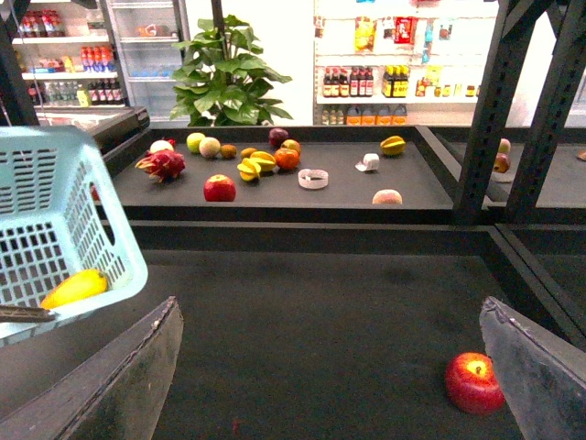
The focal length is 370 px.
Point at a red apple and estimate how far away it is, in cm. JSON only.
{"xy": [218, 188], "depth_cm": 101.3}
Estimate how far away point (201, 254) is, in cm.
86.0
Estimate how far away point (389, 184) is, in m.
1.174
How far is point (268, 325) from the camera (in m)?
0.663
